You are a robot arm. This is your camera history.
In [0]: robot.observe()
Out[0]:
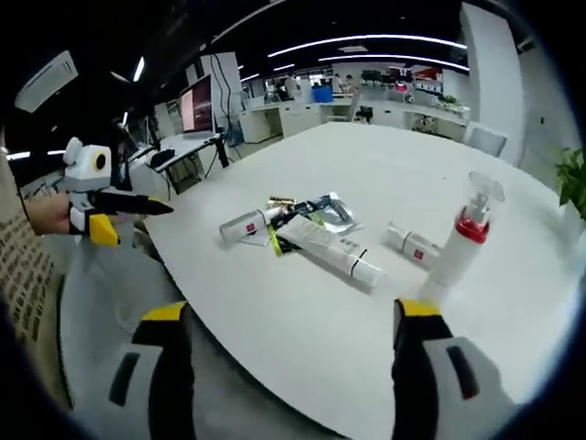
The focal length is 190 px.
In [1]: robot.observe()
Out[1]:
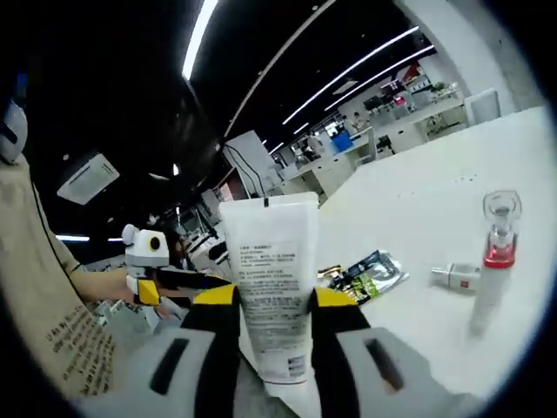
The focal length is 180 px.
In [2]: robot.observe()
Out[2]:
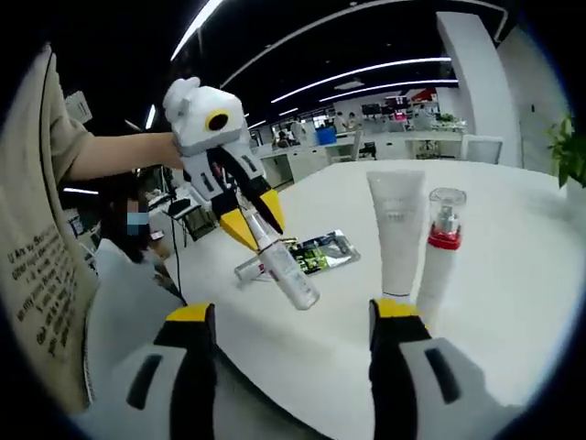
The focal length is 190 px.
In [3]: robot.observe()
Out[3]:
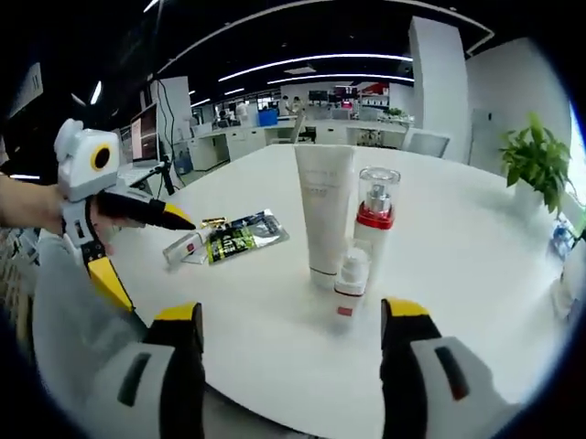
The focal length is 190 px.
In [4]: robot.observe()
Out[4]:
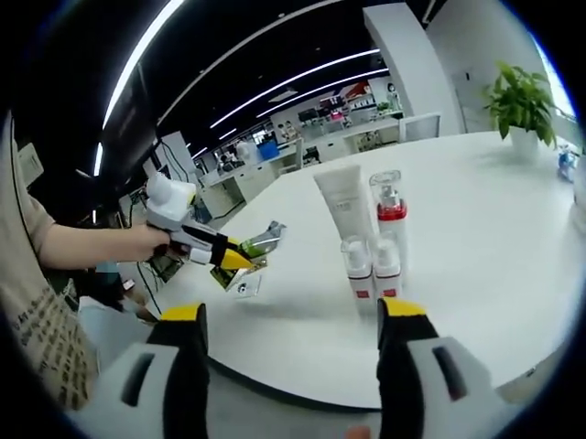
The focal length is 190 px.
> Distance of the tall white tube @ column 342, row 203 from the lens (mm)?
The depth is 233 mm.
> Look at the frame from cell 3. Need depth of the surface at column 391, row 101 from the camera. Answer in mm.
I'd estimate 4184 mm.
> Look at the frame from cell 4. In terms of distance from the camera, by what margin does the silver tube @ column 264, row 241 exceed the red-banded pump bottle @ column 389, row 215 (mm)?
Just about 100 mm.
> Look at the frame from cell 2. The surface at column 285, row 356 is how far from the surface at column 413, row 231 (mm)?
It's about 217 mm.
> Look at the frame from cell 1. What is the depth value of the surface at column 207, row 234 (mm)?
1585 mm or so.
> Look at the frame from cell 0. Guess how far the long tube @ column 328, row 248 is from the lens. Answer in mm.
Estimated at 268 mm.
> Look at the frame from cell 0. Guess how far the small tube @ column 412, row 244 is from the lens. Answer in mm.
Close to 242 mm.
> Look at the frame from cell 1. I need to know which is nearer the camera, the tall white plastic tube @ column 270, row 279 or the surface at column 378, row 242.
Going with the tall white plastic tube @ column 270, row 279.
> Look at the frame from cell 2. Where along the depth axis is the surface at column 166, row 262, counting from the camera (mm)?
Estimated at 558 mm.
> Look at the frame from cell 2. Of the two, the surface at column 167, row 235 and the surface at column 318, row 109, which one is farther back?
Looks like the surface at column 318, row 109.
